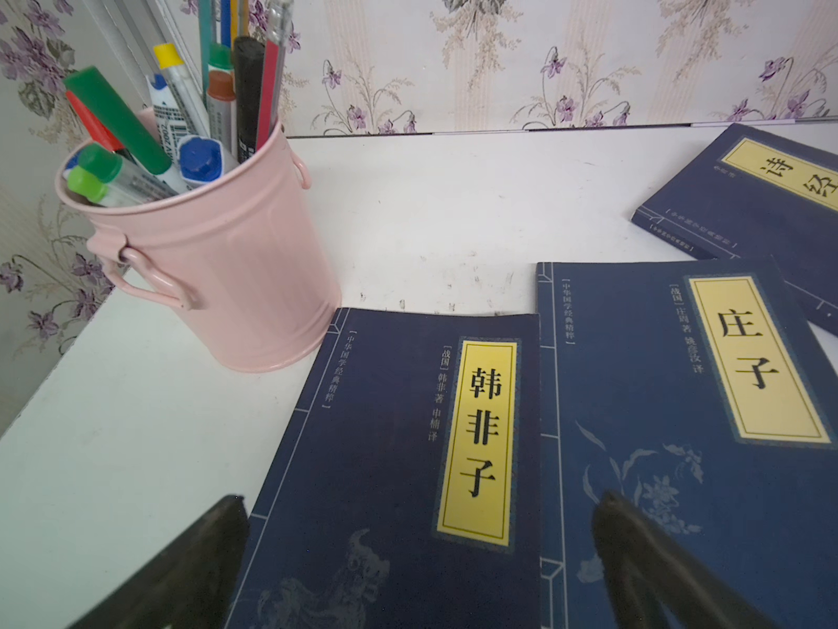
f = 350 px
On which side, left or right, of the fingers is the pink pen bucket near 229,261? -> Left.
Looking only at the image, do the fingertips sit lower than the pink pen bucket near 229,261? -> Yes.
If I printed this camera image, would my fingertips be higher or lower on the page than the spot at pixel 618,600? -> Higher.
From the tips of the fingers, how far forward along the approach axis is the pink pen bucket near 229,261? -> 9.2 cm.
